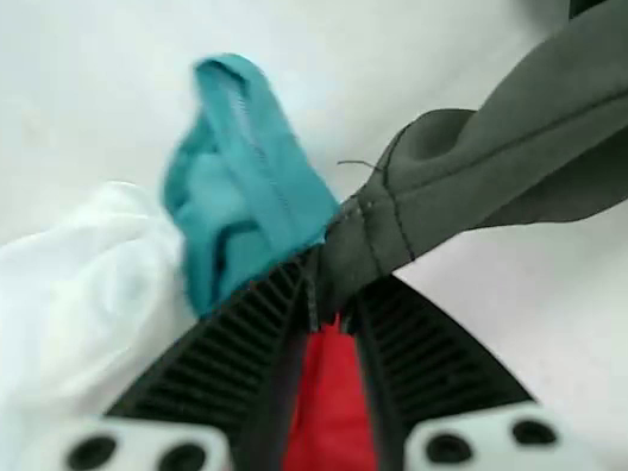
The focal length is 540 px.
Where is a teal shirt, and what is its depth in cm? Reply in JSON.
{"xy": [239, 173], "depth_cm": 24.4}
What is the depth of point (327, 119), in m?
0.264
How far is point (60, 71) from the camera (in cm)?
30.0
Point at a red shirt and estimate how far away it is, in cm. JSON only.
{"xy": [321, 400], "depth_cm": 23.7}
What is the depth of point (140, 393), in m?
0.083
